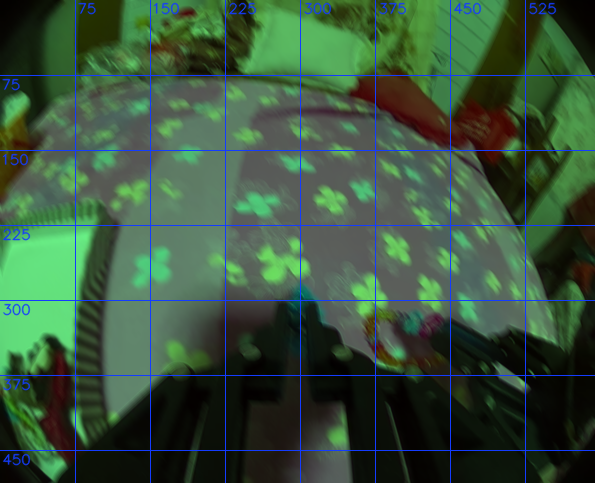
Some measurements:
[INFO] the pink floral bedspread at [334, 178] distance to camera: 28.8 cm
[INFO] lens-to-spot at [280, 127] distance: 33.6 cm
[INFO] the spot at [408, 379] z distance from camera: 6.1 cm
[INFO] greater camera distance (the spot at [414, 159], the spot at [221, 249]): The spot at [414, 159]
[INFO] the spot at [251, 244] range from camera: 20.4 cm
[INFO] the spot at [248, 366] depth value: 7.3 cm
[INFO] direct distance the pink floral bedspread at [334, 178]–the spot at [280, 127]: 14.0 cm
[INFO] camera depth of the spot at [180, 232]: 19.3 cm
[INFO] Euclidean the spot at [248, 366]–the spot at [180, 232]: 16.2 cm
